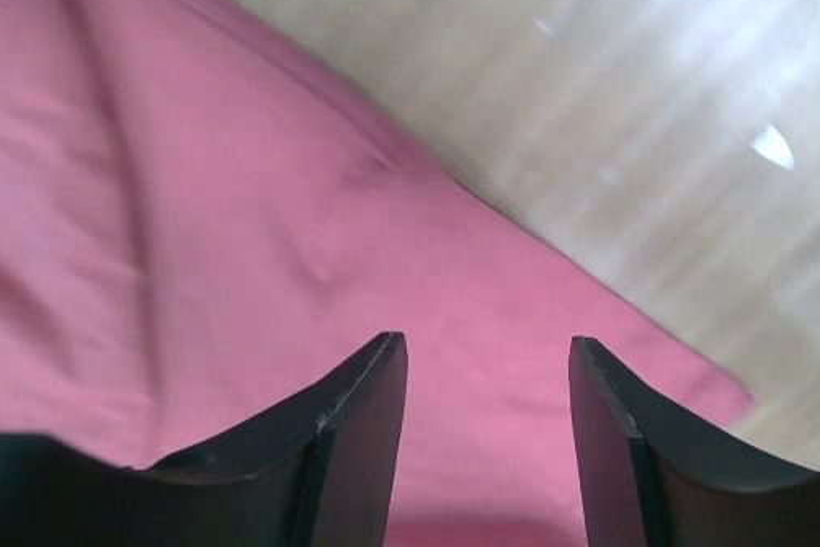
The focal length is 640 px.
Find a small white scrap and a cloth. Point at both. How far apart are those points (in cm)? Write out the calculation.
Small white scrap: pixel (771, 146), depth ≈ 21.9 cm
Cloth: pixel (205, 219), depth ≈ 23.7 cm
Difference in the image plane ≈ 20.5 cm
Depth difference = 23.7 - 21.9 = 1.8 cm
Straight-line distance = √(difference in the image plane² + depth difference²) = √(20.5² + 1.8²) = 20.6 cm
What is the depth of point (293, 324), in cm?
25.4
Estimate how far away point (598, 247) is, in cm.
23.7
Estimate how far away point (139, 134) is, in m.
0.22
